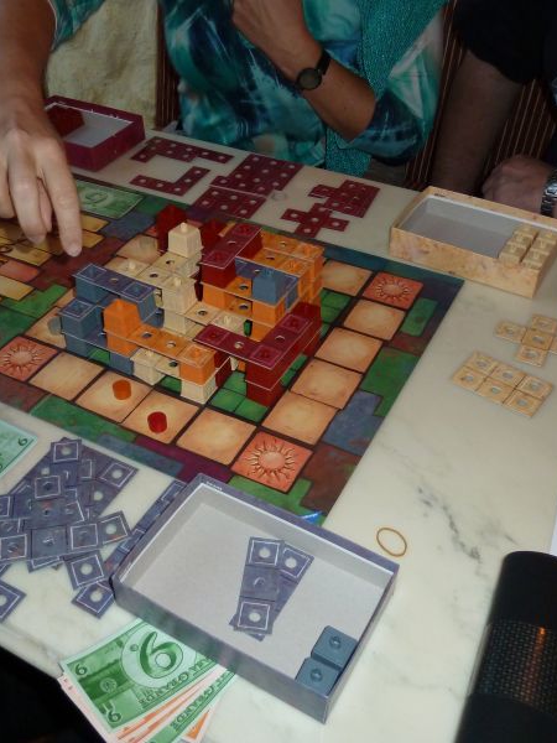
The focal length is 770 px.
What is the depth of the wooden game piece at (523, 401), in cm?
64.2
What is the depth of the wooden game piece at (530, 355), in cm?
68.6
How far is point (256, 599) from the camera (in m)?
0.485
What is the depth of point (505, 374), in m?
0.666
